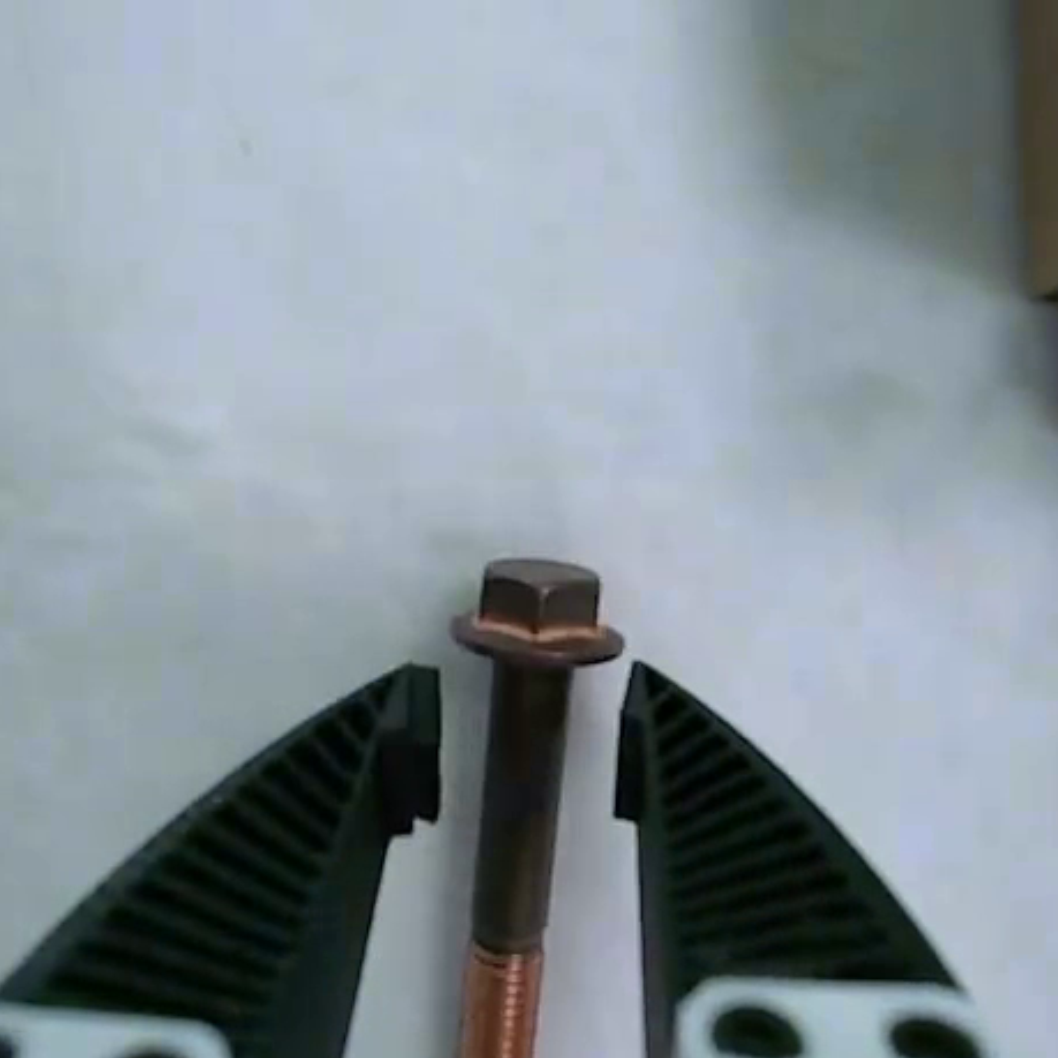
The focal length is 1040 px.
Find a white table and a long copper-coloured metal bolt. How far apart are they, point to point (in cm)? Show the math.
White table: at (104, 346), depth ≈ 14.5 cm
Long copper-coloured metal bolt: at (517, 877), depth ≈ 13.3 cm
Gap across the image ≈ 9.0 cm
Depth gap = 14.5 - 13.3 = 1.2 cm
Distance = √(gap across the image² + depth gap²) = √(9.0² + 1.2²) = 9.1 cm
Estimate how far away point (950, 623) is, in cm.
13.9
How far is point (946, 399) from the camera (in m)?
0.137
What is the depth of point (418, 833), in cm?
14.5
